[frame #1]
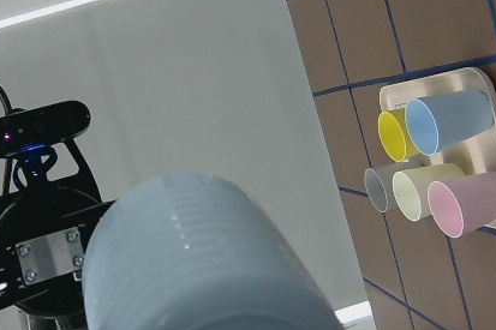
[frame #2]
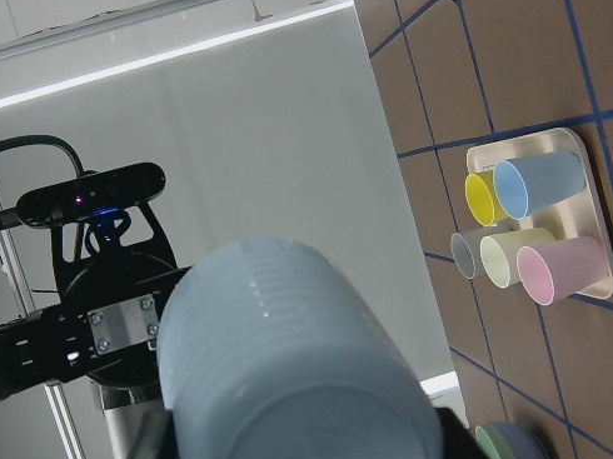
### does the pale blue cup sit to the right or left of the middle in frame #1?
right

